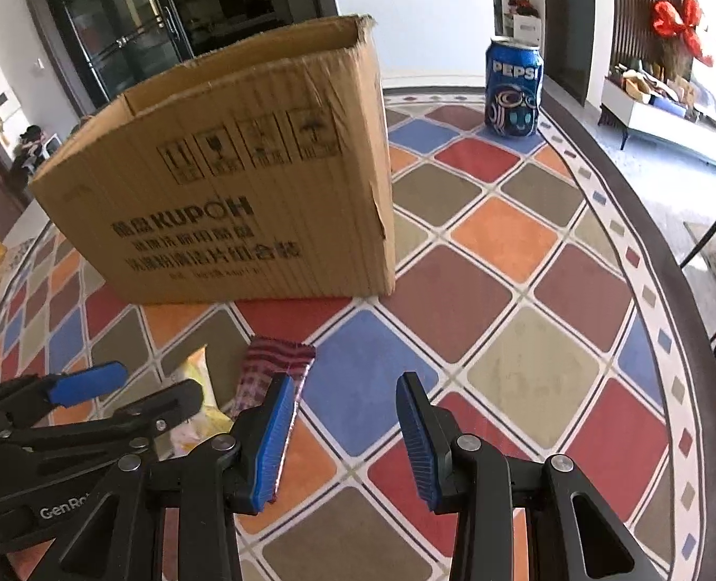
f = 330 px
(1) What's the camera depth reading for the blue Pepsi can at pixel column 515, row 89?
Solution: 252 mm
(2) Compare the maroon packet at pixel column 272, row 362 with the box at pixel column 234, row 183: which one is closer to the camera?
Solution: the box
(3) Let me know the depth of the spot at pixel column 493, row 194.
Solution: 253 mm
(4) What is the direct line distance between the maroon packet at pixel column 272, row 362 and the box at pixel column 234, row 183?
Solution: 106 mm
(5) From where this photo was taken, how far away is the spot at pixel column 486, row 230?
Solution: 230 mm
